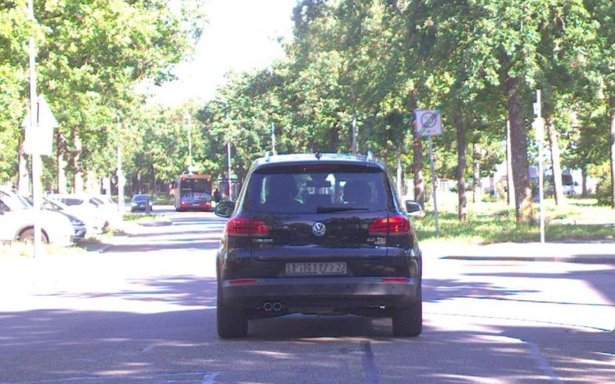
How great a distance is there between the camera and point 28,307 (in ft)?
87.9

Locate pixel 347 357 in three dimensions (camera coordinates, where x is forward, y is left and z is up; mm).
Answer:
(18104, -323, -1337)

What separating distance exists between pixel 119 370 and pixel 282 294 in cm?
187

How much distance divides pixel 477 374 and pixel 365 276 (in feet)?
7.78

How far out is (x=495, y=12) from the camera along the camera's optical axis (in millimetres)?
47628

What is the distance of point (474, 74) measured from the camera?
48.5m

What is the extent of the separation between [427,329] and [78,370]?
3293mm

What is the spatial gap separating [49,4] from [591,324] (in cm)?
2800

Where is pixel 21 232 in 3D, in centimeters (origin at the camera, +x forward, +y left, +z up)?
(5218, 666, -94)

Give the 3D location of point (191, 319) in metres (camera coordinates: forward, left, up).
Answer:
(23.08, 1.20, -1.31)

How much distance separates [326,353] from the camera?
18355 mm

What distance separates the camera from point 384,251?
62.0 feet

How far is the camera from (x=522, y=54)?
156 ft

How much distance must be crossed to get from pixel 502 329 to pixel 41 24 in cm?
2687

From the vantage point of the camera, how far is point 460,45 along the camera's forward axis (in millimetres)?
48603

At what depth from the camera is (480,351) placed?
61.1 feet

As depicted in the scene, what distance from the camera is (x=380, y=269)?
18.8 m
